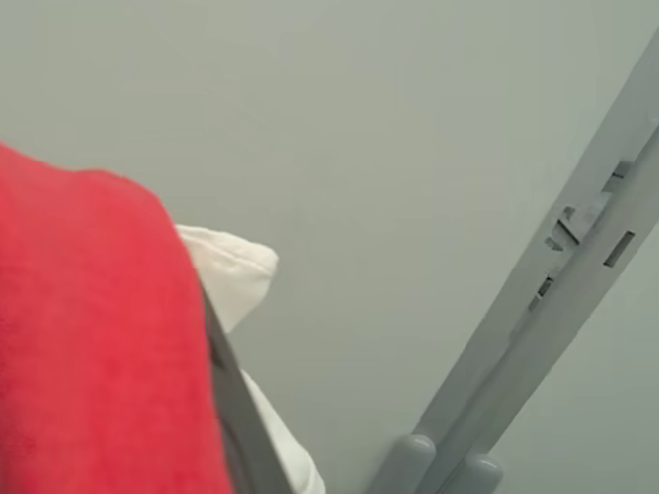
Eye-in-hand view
Give me the depth of the surface at x=381, y=222. 63.1 cm
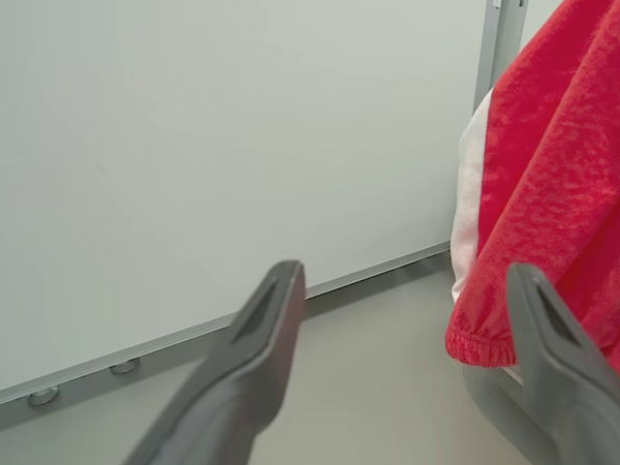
Give me the depth of the surface at x=427, y=180. 79.1 cm
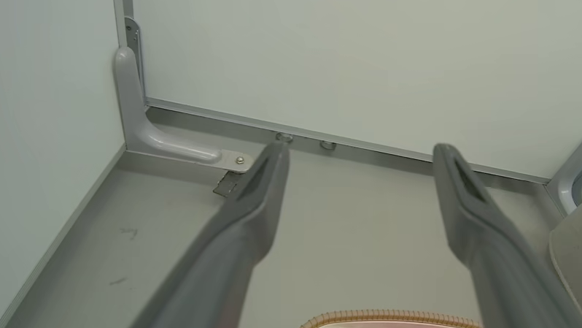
Give me the depth of the surface at x=384, y=251. 66.4 cm
